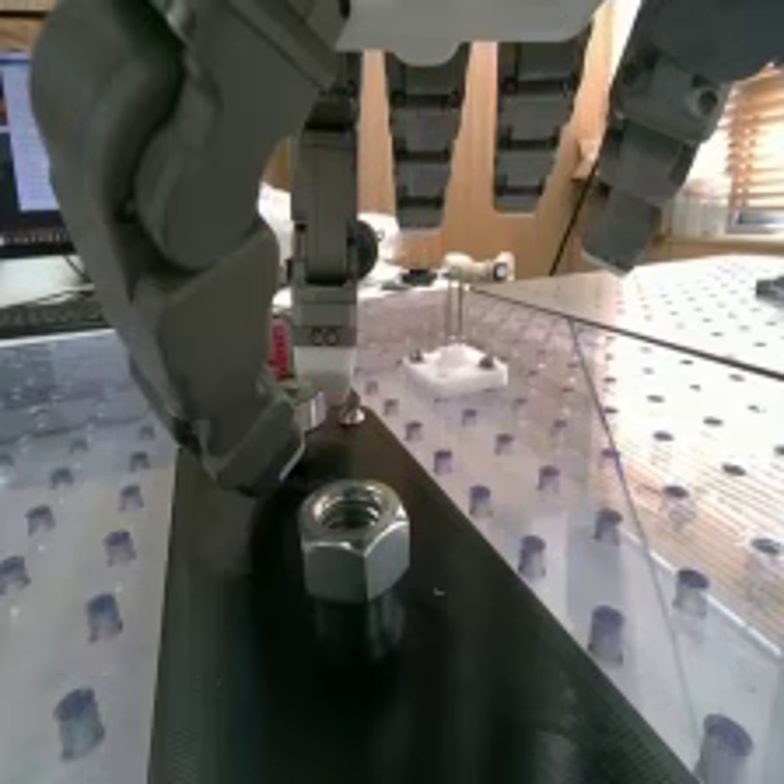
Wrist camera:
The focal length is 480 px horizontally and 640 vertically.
**For a time-of-flight sensor at the lens, would the monitor or the large hex nut near (351,533) return its echo earlier? Answer the monitor or the large hex nut near (351,533).
Options: the monitor | the large hex nut**
the large hex nut

**For a person facing the camera, which one is on their left, the monitor or the large hex nut near (351,533)?
Options: the monitor | the large hex nut**
the large hex nut

**If a curtain were drawn across the photo starting from the right edge, would the monitor be hidden before the centre is?
Options: no | yes**
no

**With two side-by-side cameras at this spot, which would have the smaller pixel offset between views: the monitor or the large hex nut near (351,533)?
Options: the large hex nut | the monitor**
the monitor

